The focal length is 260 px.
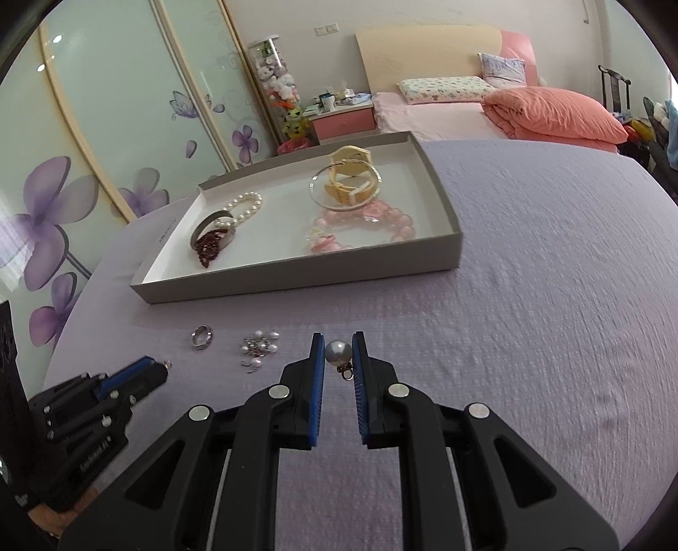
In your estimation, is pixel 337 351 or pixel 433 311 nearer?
pixel 337 351

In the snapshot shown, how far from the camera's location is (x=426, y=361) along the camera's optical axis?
14.3 cm

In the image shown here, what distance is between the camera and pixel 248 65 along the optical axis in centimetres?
150.7

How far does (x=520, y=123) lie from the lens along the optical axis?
772 millimetres

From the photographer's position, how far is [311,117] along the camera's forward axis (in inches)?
64.15

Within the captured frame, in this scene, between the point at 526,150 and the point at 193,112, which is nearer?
the point at 526,150

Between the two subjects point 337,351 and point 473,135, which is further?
point 473,135

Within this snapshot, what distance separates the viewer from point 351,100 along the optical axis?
1576mm

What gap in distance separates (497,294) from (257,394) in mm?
161

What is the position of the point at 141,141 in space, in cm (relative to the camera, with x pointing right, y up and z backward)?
(-83.5, 56.5, -76.1)

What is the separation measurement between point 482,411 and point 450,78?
2.163 meters

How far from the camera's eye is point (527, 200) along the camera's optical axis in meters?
0.207

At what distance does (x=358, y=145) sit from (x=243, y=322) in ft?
0.836

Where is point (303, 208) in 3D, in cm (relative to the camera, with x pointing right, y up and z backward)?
(-3.8, 7.3, -27.8)

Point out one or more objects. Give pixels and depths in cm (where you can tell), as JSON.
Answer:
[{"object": "bedspread", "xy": [529, 296], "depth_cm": 14.7}, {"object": "ring", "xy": [201, 337]}, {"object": "bead bracelet", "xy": [373, 220]}, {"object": "tray", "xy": [297, 282], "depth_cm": 19.7}, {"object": "hoop bangle", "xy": [345, 189]}, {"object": "garnet strand", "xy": [207, 251]}]

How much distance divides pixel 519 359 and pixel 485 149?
0.950 feet

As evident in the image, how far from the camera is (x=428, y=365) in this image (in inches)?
5.57

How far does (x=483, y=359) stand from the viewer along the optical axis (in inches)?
5.24
